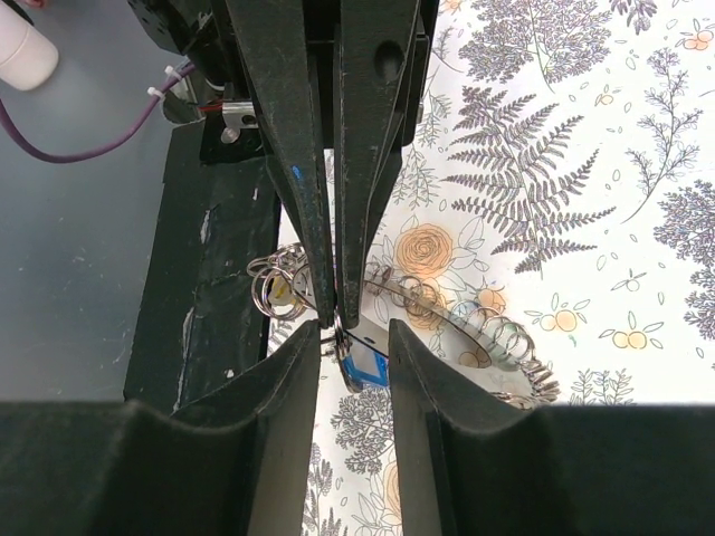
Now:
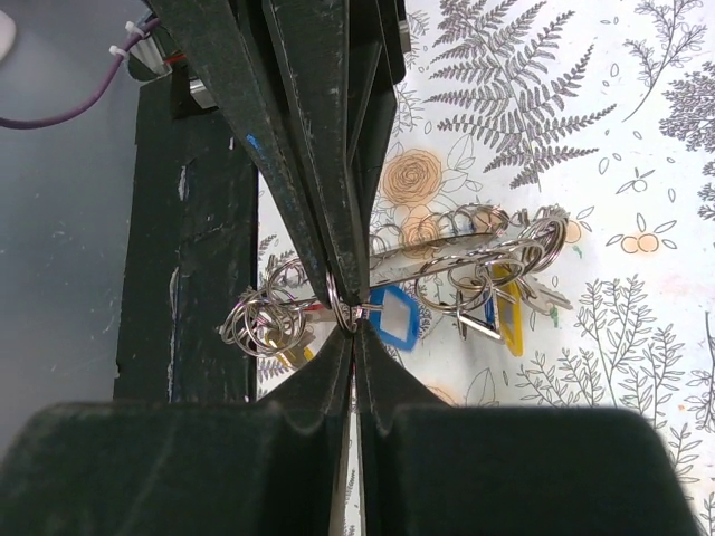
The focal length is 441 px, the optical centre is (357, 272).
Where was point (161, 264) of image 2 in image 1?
[177, 302]
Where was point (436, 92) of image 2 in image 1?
[452, 172]
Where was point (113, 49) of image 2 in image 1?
[151, 90]
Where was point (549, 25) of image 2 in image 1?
[560, 125]
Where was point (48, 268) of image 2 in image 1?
[64, 292]
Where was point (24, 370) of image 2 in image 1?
[29, 390]
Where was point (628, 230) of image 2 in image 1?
[620, 326]
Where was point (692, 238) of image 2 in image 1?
[677, 340]
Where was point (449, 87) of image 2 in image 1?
[465, 170]
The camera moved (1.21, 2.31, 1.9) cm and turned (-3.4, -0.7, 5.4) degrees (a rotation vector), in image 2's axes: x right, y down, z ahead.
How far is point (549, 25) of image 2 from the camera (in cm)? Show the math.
In image 1: (560, 125)
Lens distortion: small
Without the rotation = (560, 125) rotated by (3.4, 0.7, -5.4) degrees = (555, 75)
Parallax in y = 75 − 25 = 50 px
Pixels from centre = 75 − 272 = -197 px
Depth = (focal length × move down − pixels from centre × move ahead) / parallax = (441 × 2.31 − (-197) × 1.9) / 50 = (1018.71 − (-374.3)) / 50 = 1393.01 / 50 = 27.9 cm
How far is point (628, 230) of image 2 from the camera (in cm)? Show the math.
In image 1: (620, 326)
Lens distortion: small
Without the rotation = (620, 326) rotated by (3.4, 0.7, -5.4) degrees = (629, 275)
Parallax in y = 275 − 230 = 45 px
Pixels from centre = 275 − 272 = 3 px
Depth = (focal length × move down − pixels from centre × move ahead) / parallax = (441 × 2.31 − 3 × 1.9) / 45 = (1018.71 − 5.7) / 45 = 1013.01 / 45 = 22.5 cm
